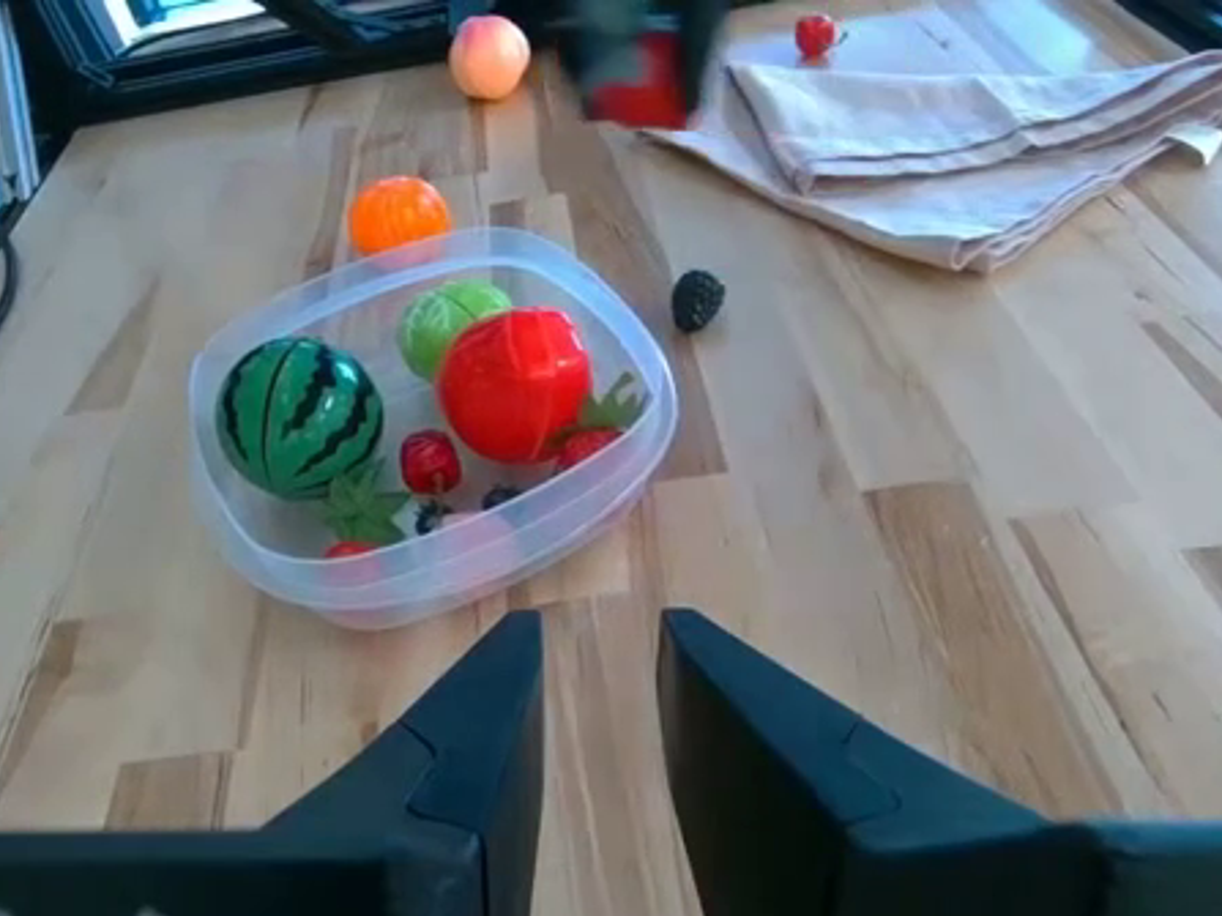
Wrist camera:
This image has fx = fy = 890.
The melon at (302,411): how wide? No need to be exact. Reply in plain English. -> In reality, the melon at (302,411) is 6 centimetres wide.
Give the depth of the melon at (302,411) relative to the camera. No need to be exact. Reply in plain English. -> The range from the camera to the melon at (302,411) is 30 centimetres.
